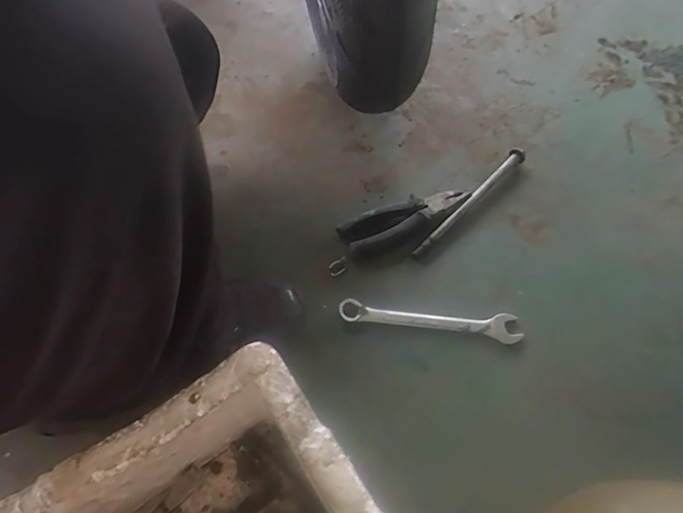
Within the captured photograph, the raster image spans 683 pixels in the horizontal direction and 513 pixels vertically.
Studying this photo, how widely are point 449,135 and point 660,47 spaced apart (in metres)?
0.43

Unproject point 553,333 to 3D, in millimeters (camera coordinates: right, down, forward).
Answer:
(235, 85, 526)

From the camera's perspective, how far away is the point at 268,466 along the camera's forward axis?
0.42 metres

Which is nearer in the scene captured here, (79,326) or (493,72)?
(79,326)

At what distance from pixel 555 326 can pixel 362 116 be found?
392 millimetres

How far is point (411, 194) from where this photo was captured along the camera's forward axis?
60.0 centimetres

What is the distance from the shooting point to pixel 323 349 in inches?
19.52

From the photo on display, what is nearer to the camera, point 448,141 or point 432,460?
point 432,460

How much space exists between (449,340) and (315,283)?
16.4 centimetres

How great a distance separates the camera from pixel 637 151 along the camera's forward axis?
2.184 ft

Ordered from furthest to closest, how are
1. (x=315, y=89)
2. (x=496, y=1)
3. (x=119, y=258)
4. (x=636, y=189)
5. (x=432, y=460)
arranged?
(x=496, y=1), (x=315, y=89), (x=636, y=189), (x=432, y=460), (x=119, y=258)

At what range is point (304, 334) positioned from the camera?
0.50m

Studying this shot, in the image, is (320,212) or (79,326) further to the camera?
(320,212)

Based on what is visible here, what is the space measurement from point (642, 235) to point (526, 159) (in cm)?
17.3

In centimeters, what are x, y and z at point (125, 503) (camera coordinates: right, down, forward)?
(-17.1, 19.6, 37.6)

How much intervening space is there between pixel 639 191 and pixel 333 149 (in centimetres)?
41.1

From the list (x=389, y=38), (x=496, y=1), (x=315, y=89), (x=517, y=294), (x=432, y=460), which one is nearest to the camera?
(x=389, y=38)

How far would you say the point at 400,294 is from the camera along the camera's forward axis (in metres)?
0.54

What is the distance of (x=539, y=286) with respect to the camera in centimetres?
55.7

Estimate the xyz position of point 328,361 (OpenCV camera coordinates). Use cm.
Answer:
(-1.3, 11.0, 49.5)

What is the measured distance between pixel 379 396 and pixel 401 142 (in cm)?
35.5

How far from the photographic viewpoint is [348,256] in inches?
22.19

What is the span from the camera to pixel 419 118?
26.96 inches
